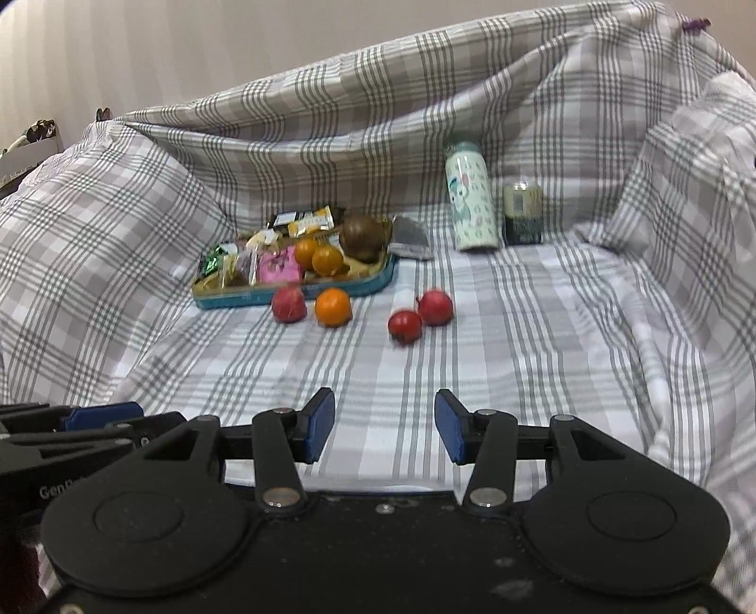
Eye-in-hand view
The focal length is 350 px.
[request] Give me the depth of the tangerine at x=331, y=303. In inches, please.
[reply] Looks like 15.0 in.
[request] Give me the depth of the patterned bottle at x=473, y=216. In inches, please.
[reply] Looks like 18.5 in.
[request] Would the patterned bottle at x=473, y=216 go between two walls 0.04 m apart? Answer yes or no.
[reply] No
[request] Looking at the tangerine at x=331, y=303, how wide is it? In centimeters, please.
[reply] About 4.0 cm, judging by the image.
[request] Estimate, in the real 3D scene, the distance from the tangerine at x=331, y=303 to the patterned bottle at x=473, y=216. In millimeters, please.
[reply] Close to 235 mm.
